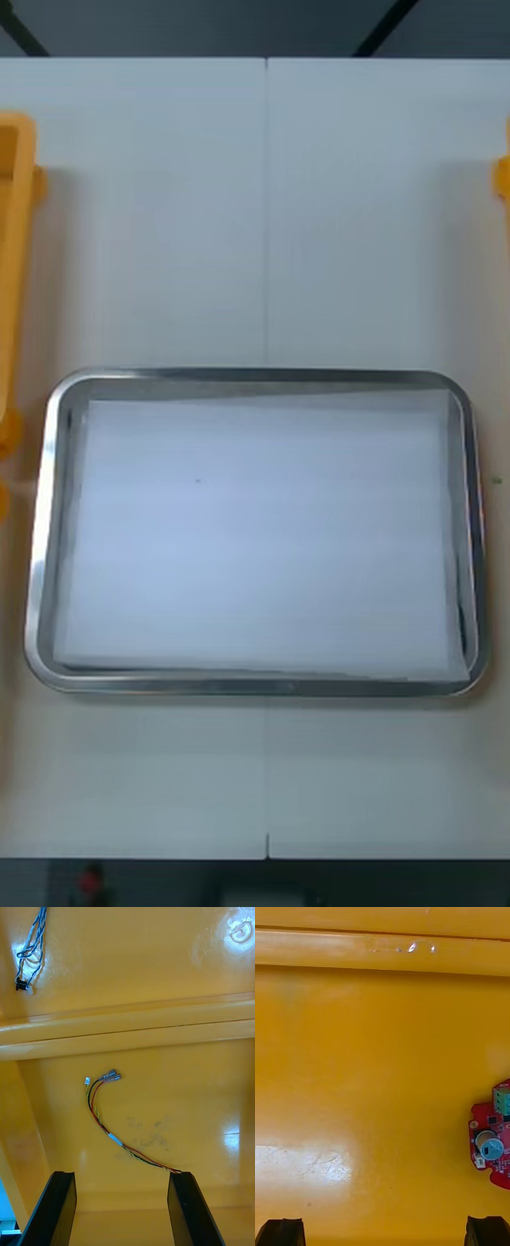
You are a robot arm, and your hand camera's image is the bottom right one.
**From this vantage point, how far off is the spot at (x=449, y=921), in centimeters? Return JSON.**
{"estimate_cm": 14.9}

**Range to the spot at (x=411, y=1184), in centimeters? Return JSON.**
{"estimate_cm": 28.6}

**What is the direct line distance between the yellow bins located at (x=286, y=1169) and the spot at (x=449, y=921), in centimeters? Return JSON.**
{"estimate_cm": 21.3}

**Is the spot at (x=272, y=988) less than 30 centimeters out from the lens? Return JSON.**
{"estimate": true}

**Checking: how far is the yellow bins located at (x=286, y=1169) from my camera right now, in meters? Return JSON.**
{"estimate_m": 0.277}

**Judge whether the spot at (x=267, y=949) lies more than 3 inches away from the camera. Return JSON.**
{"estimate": true}

